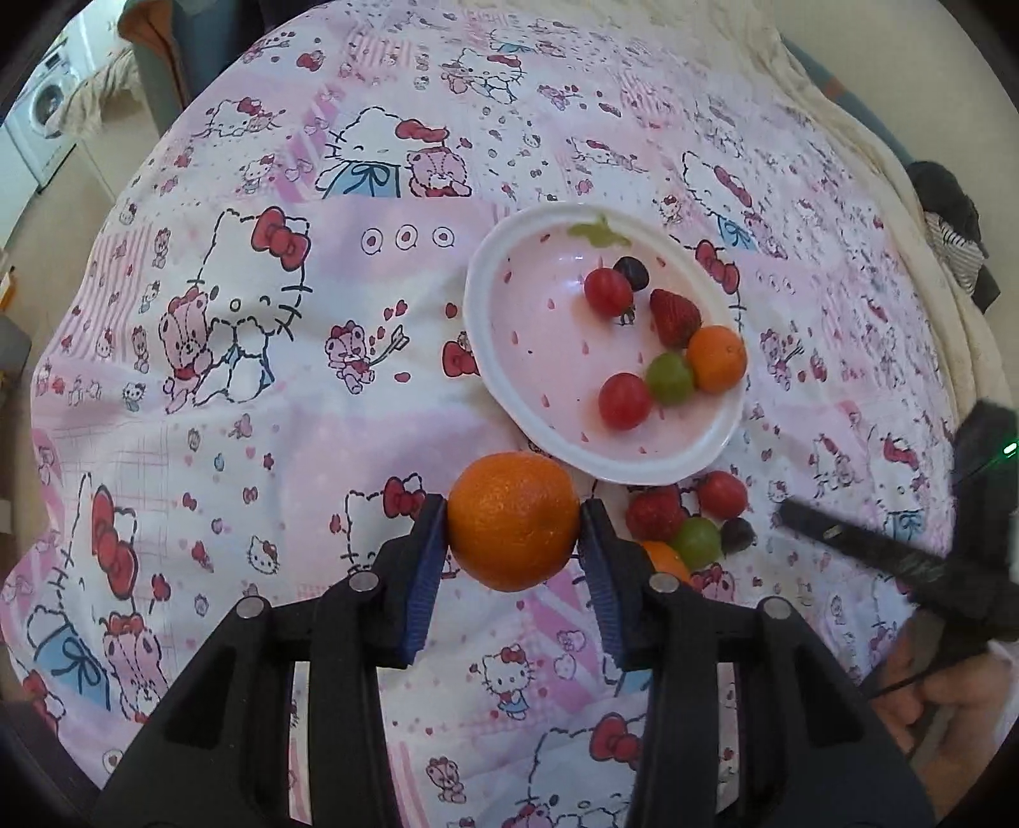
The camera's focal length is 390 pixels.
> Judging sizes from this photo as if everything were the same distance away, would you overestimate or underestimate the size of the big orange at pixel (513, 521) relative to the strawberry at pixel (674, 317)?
overestimate
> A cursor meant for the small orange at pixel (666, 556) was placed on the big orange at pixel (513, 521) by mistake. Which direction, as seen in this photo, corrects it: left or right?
right
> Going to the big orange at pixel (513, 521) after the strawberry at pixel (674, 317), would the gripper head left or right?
left
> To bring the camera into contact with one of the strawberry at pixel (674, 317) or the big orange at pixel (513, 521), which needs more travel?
the strawberry
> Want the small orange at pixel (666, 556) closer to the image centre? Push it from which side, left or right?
right
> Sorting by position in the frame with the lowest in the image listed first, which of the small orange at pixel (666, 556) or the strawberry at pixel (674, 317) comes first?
the small orange
